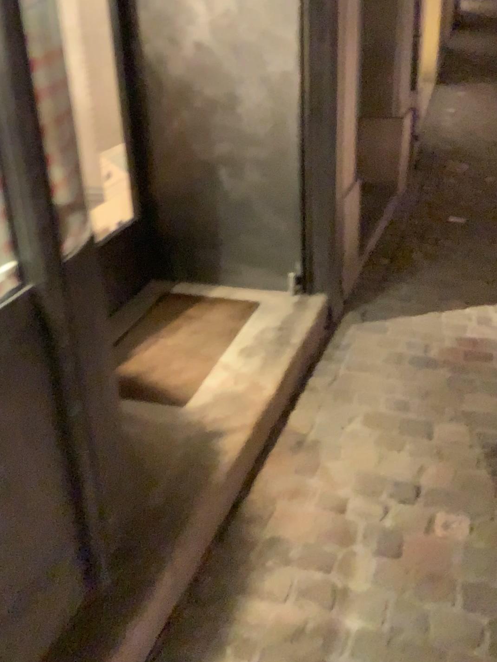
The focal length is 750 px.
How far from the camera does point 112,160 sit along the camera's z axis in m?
2.75

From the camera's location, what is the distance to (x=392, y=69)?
159 inches

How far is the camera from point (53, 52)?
8.20 ft

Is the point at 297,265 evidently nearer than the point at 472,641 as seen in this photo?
No

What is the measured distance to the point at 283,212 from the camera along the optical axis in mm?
2689

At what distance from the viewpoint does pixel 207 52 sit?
250cm

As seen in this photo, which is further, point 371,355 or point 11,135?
point 371,355

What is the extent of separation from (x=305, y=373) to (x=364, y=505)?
2.18 ft

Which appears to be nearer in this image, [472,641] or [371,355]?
[472,641]

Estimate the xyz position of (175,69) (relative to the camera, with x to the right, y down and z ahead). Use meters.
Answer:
(-0.26, -0.92, 2.56)

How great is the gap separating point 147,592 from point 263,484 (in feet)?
1.75

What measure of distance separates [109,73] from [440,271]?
1.66 metres

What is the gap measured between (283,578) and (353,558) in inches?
7.0

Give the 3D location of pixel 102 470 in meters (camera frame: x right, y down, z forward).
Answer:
(-0.32, 0.31, 1.69)

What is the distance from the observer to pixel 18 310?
1246mm

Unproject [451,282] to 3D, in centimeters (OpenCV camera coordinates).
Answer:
(87, -21, 322)

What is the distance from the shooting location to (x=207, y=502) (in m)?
1.83

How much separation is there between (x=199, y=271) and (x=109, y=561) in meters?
1.46

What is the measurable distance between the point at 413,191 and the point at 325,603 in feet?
10.5

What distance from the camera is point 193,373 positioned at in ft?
7.70

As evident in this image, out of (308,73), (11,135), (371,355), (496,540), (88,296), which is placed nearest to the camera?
(11,135)

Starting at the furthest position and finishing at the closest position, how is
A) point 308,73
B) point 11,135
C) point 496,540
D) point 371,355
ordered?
point 371,355 → point 308,73 → point 496,540 → point 11,135

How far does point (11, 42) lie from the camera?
1101 millimetres
